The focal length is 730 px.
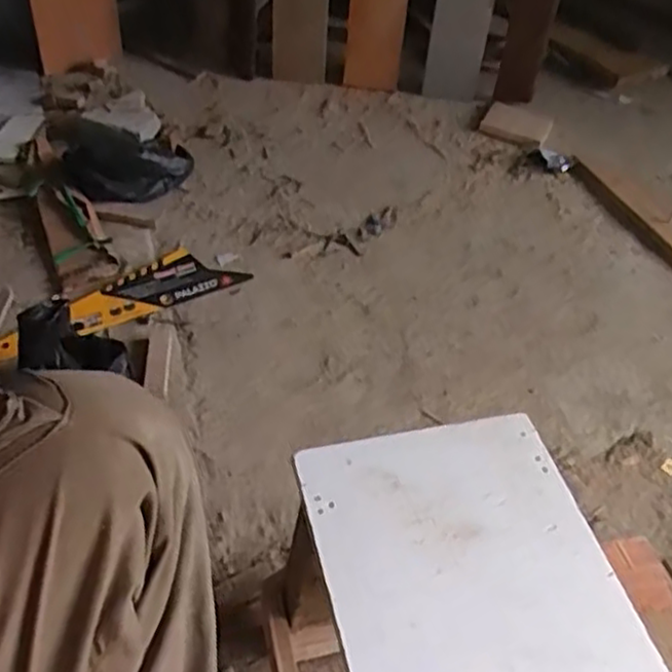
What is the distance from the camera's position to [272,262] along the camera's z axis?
1.132m

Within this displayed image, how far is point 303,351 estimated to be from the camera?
100.5cm

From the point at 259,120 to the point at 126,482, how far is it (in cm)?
117.3

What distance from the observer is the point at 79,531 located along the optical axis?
1.028 feet

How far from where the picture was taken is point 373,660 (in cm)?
51.6

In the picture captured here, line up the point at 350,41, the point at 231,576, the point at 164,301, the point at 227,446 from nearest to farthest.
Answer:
1. the point at 231,576
2. the point at 227,446
3. the point at 164,301
4. the point at 350,41

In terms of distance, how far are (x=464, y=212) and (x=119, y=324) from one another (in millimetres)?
619

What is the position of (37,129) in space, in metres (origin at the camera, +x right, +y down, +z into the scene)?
(-0.518, -0.358, 1.242)

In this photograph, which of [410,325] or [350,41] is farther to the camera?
[350,41]

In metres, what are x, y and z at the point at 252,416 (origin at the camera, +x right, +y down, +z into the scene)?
(-0.106, 0.101, 0.930)

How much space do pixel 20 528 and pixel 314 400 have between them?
0.653 meters

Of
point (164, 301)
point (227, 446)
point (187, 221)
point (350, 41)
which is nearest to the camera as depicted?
point (227, 446)

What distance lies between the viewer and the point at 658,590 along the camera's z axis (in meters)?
0.840

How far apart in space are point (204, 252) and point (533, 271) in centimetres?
52.0

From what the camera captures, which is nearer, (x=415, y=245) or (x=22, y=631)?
(x=22, y=631)

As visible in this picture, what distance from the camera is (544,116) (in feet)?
4.836

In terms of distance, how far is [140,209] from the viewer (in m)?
1.177

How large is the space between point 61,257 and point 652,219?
3.213 ft

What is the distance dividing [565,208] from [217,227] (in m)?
0.607

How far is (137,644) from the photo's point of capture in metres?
0.338

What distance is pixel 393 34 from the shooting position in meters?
1.457

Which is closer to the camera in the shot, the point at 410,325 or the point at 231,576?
the point at 231,576

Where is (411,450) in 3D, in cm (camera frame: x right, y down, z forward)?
(6.4, 9.7, 63.5)
